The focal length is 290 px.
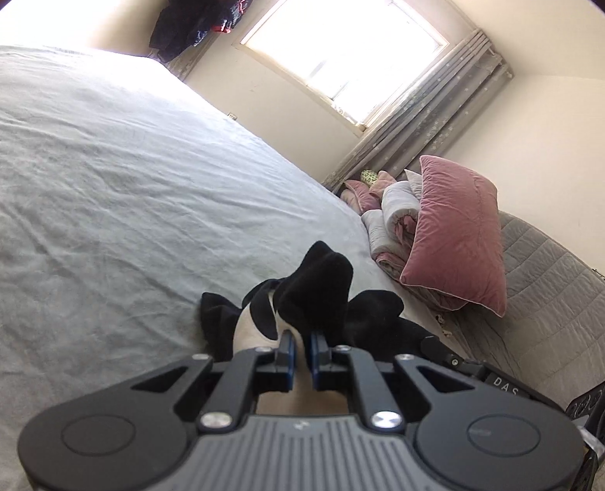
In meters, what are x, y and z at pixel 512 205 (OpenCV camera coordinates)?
(1.234, -0.259, 1.380)

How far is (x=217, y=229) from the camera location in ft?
1.53

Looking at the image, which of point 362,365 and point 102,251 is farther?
point 102,251

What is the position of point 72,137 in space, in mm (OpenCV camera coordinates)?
(-377, -188, 343)

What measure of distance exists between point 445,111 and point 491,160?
0.72 metres

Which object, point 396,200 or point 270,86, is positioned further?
point 270,86

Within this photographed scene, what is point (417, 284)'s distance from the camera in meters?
0.93

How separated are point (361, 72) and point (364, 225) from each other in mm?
1735

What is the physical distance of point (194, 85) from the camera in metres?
2.19

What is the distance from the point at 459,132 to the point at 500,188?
41.39 inches

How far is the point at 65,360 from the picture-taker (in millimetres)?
149

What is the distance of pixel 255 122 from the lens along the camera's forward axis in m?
2.36

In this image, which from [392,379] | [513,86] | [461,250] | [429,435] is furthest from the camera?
[513,86]

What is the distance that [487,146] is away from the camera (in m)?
1.91

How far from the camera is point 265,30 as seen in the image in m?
2.09

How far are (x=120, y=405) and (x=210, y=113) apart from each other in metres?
1.35

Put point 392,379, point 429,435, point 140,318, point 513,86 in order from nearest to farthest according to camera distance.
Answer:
point 429,435
point 392,379
point 140,318
point 513,86

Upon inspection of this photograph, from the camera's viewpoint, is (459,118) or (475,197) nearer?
(475,197)

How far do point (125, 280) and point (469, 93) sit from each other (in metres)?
2.93

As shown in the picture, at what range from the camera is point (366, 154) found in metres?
2.34

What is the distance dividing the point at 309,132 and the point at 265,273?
2.21m

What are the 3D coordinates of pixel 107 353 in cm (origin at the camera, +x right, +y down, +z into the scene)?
(-15.7, 8.3, 18.3)

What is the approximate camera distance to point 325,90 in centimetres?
239.8
